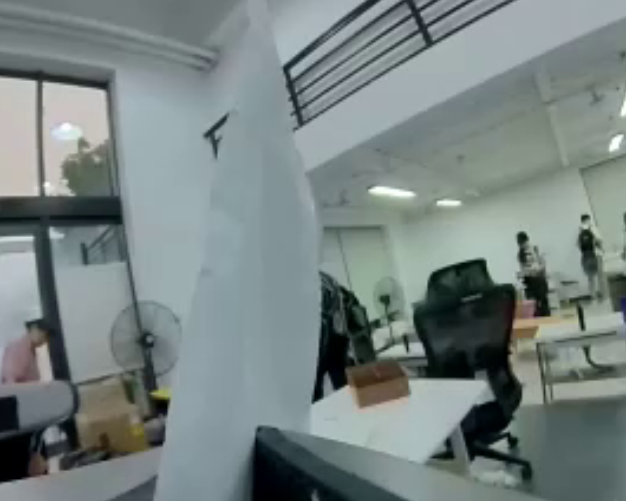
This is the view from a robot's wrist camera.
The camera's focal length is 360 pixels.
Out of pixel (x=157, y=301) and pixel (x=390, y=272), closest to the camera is pixel (x=157, y=301).
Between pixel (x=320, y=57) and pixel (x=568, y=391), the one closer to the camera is pixel (x=568, y=391).
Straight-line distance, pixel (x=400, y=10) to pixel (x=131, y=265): 12.4ft.
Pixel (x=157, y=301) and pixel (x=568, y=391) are 13.2ft apart.
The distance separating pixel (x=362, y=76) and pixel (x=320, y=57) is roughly 1.9ft.
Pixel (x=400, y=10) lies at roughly 9.6ft from the camera.
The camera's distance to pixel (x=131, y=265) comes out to 12.1ft.
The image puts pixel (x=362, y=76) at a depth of 10.8ft.
